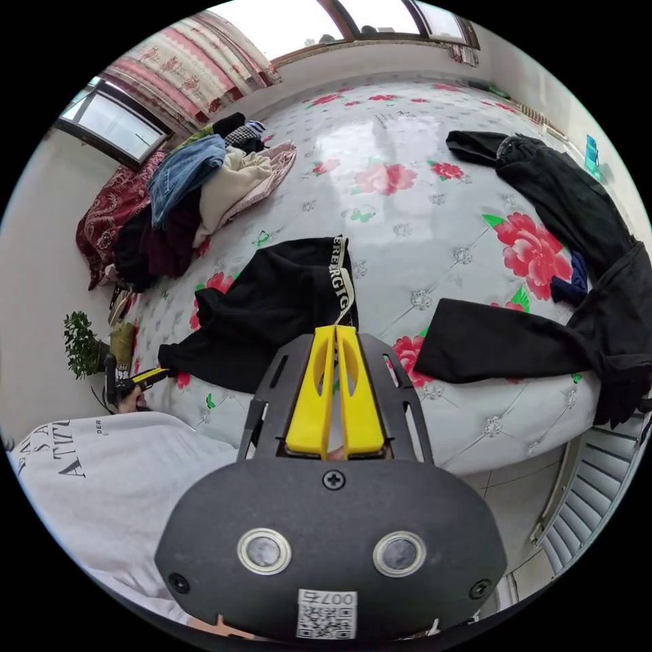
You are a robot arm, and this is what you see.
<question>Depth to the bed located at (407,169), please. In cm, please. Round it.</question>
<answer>39 cm.</answer>
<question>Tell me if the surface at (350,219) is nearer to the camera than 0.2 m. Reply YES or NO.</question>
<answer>NO.</answer>
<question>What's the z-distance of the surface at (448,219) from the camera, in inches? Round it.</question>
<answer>13 in.</answer>
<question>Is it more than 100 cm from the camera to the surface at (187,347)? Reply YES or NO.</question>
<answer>NO.</answer>
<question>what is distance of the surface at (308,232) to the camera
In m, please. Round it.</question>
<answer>0.45 m.</answer>
